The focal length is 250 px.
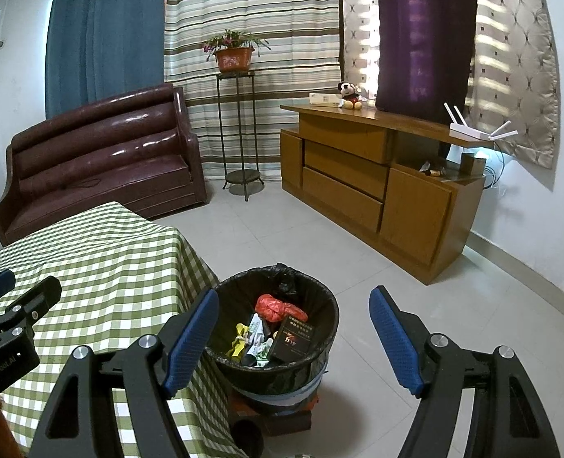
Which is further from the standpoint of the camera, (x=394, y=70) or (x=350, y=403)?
(x=394, y=70)

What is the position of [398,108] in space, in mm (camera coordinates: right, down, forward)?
(702, -736, 1300)

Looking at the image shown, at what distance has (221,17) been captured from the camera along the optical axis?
1.54m

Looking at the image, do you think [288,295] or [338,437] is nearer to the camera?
[288,295]

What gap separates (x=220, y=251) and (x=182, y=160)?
85.9cm

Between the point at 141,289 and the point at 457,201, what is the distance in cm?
104.0

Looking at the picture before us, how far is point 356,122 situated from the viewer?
1052 millimetres

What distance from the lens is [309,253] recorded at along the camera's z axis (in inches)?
51.55

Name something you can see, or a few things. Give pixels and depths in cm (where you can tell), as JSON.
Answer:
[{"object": "dark box", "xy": [293, 341], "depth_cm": 37.3}, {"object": "red crumpled bag", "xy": [272, 306], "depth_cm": 43.5}, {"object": "black-lined trash bin", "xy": [327, 322]}]

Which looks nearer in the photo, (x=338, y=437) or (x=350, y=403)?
(x=338, y=437)

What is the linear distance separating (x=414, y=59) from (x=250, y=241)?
56.68 inches

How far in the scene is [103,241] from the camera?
1.400 feet

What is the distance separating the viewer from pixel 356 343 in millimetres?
815

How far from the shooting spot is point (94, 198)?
1.32 meters

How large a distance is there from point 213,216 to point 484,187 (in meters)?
1.70

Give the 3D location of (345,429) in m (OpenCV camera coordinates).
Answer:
(0.175, 0.580, 0.539)

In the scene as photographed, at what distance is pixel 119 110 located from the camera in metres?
1.65

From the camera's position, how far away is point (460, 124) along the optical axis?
960 mm
